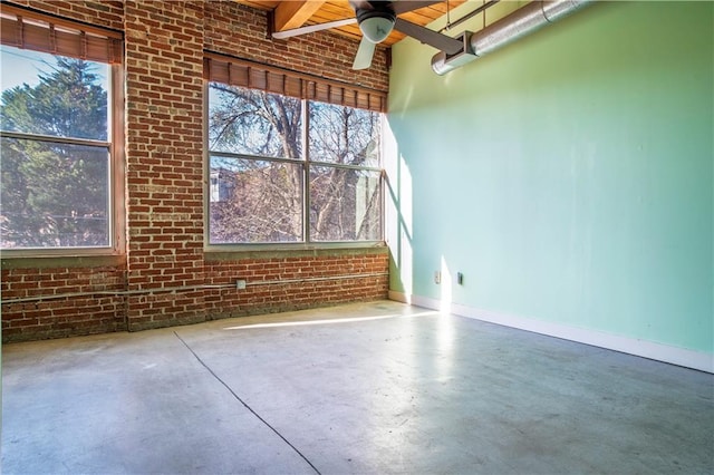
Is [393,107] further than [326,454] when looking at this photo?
Yes

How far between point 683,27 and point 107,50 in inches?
199

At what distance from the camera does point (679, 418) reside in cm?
243

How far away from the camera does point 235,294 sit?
16.5ft

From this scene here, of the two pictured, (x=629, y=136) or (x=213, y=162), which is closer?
(x=629, y=136)

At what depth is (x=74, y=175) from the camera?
4164 mm

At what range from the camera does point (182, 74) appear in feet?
15.0

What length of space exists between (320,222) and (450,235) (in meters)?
1.68

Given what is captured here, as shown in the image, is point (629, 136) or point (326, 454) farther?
point (629, 136)

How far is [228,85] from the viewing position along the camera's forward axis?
503 cm

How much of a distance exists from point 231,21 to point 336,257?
307 cm

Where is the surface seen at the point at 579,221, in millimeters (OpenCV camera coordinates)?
(2049, -149, 3990)

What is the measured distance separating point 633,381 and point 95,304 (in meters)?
4.63

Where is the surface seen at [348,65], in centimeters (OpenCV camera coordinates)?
(-11, -232, 584)

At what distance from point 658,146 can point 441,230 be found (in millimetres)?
2443

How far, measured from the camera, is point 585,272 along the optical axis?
13.0ft

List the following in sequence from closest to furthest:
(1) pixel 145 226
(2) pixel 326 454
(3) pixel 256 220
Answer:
1. (2) pixel 326 454
2. (1) pixel 145 226
3. (3) pixel 256 220

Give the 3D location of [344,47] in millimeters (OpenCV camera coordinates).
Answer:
(-171, -2537, 5781)

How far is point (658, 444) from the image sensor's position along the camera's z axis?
2.15m

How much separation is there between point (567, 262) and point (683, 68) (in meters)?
1.79

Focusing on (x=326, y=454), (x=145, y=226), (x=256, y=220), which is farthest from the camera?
(x=256, y=220)

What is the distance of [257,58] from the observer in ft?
16.8

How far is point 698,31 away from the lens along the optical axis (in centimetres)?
325
